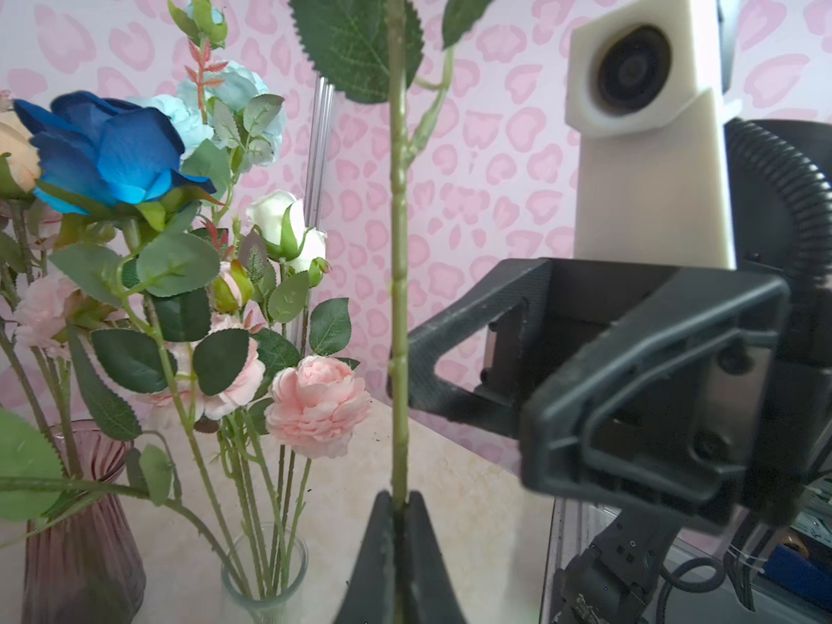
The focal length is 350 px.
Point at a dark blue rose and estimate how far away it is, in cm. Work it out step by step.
Location: (109, 151)
Endpoints: (108, 98), (122, 202)
Span in pixels = √((122 - 108)² + (202 - 98)²) = 105 px
Actual span ≈ 4.3 cm
Depth = focal length × actual span / span in pixels = 350 × 4.3 / 105 = 14.3 cm
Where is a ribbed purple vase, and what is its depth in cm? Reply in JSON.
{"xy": [78, 540], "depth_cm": 32.1}
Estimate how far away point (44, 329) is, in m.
0.27
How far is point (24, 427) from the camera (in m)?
0.15
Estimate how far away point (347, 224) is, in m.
0.87
